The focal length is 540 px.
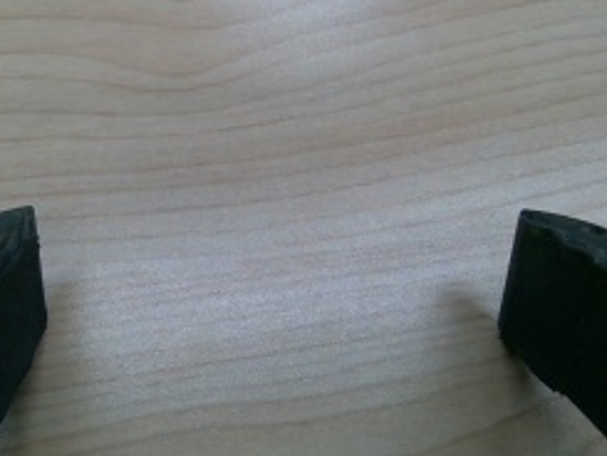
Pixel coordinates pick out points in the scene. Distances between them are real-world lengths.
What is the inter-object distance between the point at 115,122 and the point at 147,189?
0.062ft

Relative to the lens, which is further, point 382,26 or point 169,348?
point 382,26

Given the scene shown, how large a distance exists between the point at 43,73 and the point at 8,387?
0.252 feet

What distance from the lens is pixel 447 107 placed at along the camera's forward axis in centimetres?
12.8

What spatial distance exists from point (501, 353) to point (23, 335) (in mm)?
83

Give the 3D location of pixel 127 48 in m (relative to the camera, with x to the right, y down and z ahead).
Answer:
(-0.042, -0.043, 0.124)

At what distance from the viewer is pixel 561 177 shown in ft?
0.404

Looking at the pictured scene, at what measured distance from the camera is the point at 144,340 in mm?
96

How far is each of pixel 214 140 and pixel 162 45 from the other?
1.18 inches

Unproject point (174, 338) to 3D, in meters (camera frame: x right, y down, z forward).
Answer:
(-0.024, 0.020, 0.097)

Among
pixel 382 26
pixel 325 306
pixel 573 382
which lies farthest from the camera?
pixel 382 26

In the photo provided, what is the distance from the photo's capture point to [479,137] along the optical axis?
12.5 centimetres

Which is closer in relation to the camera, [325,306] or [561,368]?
[561,368]

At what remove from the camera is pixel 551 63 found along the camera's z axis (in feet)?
0.450

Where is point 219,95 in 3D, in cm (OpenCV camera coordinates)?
(-1.9, -3.0, 12.1)

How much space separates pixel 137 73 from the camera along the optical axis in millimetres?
121

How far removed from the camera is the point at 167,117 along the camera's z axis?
0.383 feet

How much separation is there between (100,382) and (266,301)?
34mm

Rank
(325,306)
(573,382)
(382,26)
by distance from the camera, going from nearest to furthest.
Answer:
(573,382) → (325,306) → (382,26)

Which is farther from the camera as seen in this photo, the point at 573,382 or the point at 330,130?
the point at 330,130

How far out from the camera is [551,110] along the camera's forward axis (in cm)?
13.1

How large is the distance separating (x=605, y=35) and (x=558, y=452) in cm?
10.1

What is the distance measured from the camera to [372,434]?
95mm
